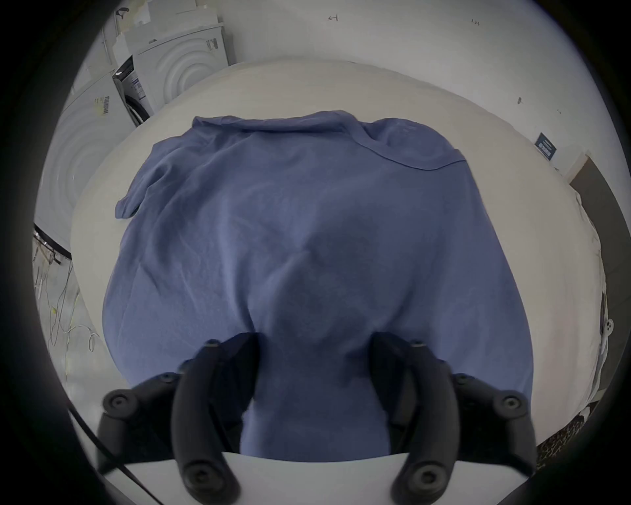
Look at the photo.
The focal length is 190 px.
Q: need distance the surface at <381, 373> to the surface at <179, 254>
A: About 17.6 cm.
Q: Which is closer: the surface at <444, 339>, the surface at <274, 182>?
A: The surface at <444, 339>.
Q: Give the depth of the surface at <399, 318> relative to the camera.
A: About 11.3 cm.
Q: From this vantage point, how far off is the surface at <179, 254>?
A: About 13.4 cm.
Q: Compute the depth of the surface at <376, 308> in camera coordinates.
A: About 11.4 cm.
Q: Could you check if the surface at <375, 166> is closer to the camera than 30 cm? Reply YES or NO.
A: YES.
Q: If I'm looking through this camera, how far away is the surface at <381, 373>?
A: About 8.8 cm.
